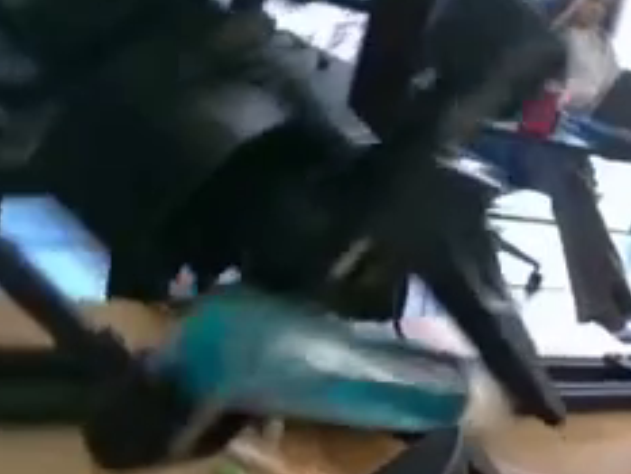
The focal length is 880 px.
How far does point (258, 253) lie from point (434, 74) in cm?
7.0

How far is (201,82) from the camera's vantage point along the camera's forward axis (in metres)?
0.256

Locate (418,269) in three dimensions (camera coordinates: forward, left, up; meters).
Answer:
(0.241, -0.028, -0.009)

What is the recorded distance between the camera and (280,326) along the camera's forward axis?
251 millimetres

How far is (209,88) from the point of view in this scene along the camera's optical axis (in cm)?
25.4

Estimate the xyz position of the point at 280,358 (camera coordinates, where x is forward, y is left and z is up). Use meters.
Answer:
(0.248, 0.009, -0.034)

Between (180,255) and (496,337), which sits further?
(180,255)

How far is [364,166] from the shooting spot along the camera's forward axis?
0.252 meters

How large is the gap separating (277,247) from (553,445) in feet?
1.674

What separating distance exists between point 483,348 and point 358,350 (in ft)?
0.122

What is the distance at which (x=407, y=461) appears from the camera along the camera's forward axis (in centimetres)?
9.2

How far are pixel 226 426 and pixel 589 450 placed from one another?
19.17 inches

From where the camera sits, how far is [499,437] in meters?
0.693

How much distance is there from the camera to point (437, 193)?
0.792 ft

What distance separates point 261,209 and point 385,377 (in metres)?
0.058

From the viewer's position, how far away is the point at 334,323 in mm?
259

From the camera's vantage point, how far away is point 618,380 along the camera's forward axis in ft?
2.650

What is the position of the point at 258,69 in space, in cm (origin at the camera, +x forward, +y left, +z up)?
(26.5, 1.4, 4.8)

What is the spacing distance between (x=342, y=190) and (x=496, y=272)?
0.163 ft

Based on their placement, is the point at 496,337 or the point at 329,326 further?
the point at 329,326
